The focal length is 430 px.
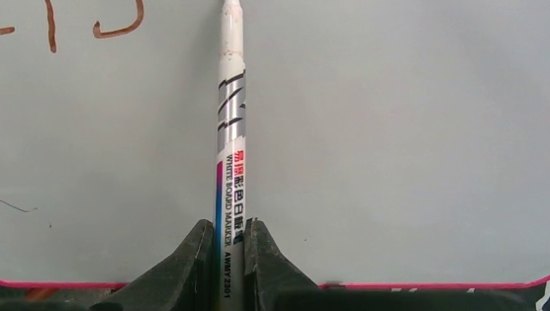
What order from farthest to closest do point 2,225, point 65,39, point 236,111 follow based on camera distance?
point 2,225
point 65,39
point 236,111

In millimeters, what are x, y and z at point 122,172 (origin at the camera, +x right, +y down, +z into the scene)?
(-79, 9, 217)

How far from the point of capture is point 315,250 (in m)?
0.280

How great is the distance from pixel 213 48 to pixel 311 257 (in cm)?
16.4

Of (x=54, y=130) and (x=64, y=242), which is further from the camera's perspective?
(x=64, y=242)

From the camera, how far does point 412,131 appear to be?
21.7 cm

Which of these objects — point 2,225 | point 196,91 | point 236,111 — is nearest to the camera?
point 236,111

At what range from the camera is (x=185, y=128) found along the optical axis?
20.2cm

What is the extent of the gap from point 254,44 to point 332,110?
50mm

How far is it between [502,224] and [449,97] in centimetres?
12.0

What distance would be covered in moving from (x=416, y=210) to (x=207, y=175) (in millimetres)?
128

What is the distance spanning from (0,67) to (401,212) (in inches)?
8.69

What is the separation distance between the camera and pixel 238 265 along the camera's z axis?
0.414 feet

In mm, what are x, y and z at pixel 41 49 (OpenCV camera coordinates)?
(-94, -42, 169)

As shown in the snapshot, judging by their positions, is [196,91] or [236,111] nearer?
[236,111]

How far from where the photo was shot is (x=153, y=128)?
0.200 metres

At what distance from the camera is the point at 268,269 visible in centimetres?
9.6

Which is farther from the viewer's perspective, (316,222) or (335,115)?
(316,222)

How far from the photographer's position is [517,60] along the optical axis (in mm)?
194

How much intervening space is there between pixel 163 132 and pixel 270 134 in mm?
51

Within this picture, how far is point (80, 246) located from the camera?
0.836 ft

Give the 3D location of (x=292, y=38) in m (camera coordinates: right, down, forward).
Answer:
(0.007, -0.047, 0.177)

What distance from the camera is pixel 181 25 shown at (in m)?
0.168
